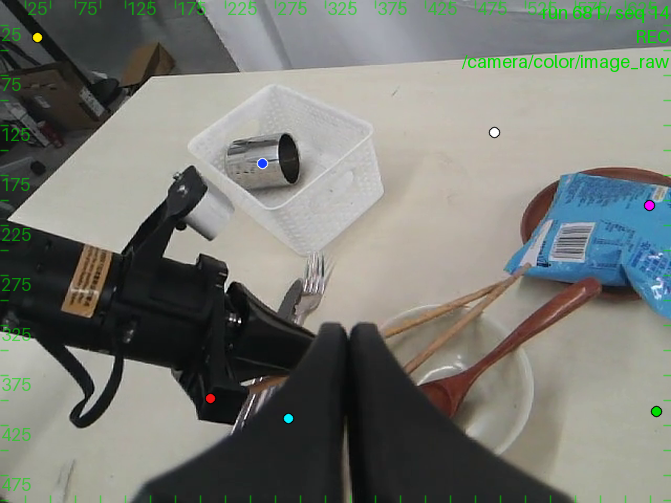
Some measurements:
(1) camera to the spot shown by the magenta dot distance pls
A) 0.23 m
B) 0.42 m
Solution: B)
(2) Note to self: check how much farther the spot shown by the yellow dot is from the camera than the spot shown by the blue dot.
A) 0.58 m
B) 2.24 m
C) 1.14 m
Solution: B)
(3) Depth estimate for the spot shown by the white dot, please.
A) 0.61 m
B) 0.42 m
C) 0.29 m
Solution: A)
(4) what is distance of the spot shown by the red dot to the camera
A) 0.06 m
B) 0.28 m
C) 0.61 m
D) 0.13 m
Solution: B)
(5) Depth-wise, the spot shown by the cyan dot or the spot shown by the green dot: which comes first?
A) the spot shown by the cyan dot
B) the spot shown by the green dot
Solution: A)
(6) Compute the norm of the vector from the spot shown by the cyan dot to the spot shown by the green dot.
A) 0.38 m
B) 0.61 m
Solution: A)
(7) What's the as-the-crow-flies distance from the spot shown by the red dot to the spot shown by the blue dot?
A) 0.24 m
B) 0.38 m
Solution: B)
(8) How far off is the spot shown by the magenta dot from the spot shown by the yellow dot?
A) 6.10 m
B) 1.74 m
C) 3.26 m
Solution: C)
